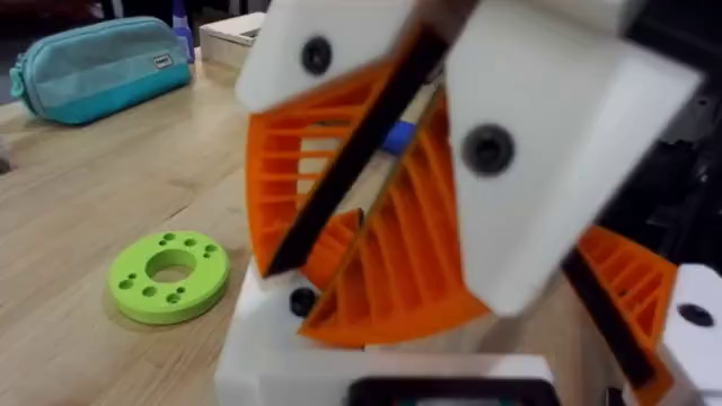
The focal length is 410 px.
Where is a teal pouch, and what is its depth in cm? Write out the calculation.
Location: (96, 68)
Endpoints: (86, 26), (111, 112)
Size in the image = sqrt((111 - 86)**2 + (112 - 26)**2) = 90 px
Physical size ~ 10.9 cm
Distance from the camera = focal length * physical size / size in the image = 410 * 10.9 / 90 = 49.7 cm
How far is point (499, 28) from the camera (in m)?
0.093
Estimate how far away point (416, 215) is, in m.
0.120
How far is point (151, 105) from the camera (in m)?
0.587
